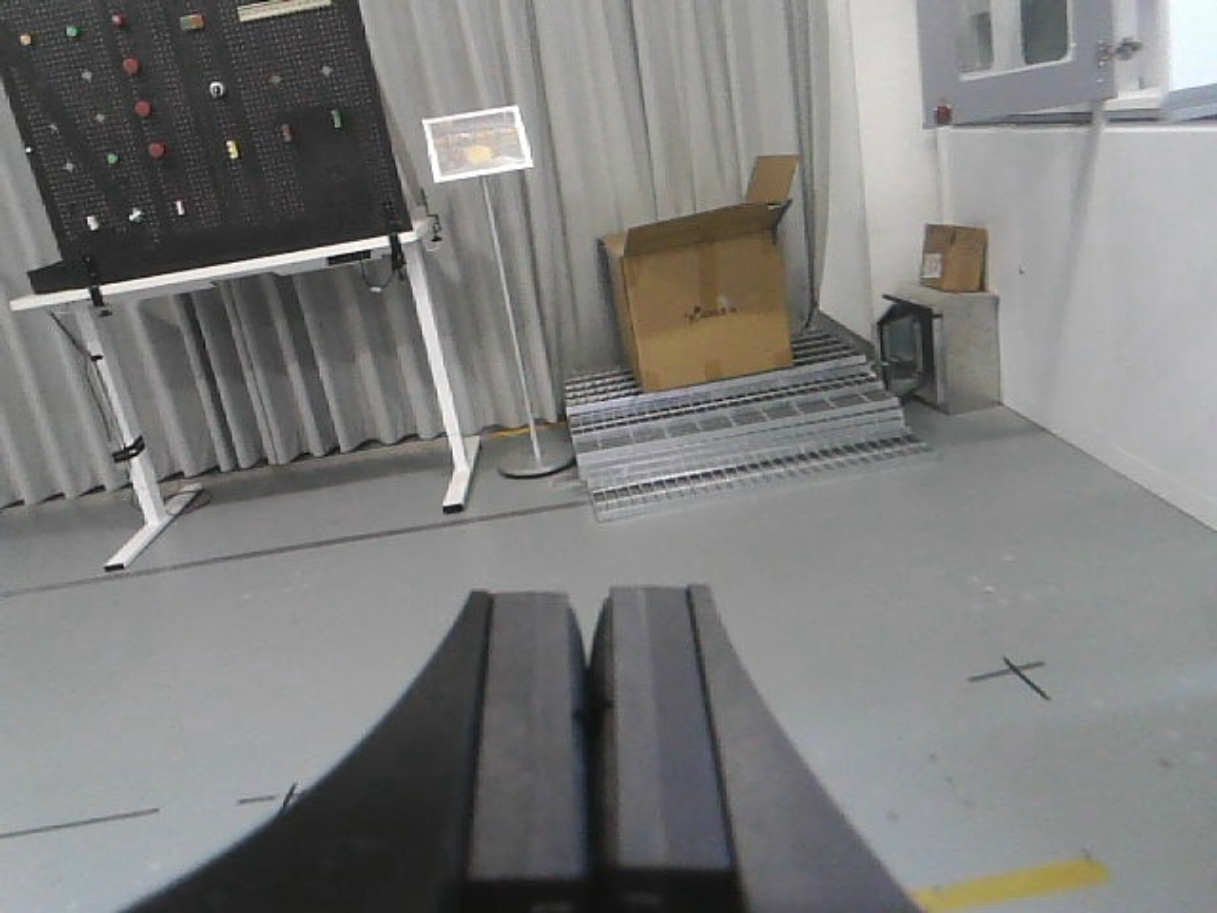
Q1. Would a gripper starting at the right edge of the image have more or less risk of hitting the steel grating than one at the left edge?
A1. More.

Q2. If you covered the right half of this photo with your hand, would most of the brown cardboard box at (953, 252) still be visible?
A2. No.

